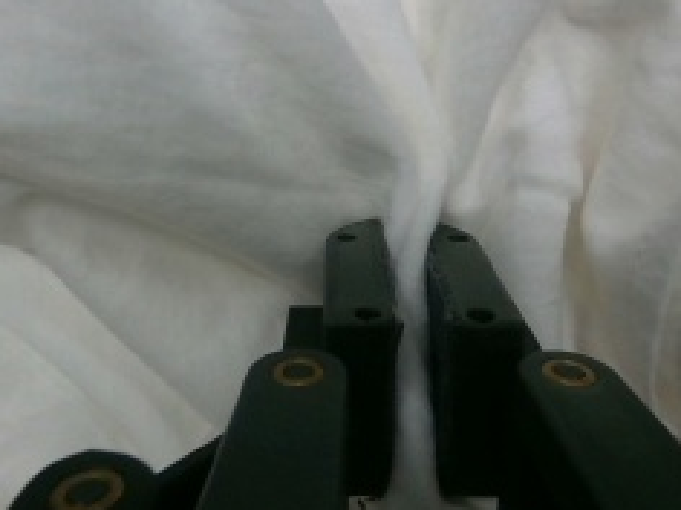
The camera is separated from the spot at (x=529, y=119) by 6.6 in.
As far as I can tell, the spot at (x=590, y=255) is 6.3 in from the camera.
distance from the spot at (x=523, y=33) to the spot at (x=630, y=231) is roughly 2.4 in
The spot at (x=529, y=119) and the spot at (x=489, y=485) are 4.4 in apart.
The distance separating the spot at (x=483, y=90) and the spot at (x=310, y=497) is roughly 5.4 in.
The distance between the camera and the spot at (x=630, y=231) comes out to 6.2 in.
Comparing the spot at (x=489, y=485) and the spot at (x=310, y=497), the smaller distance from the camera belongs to the spot at (x=310, y=497).
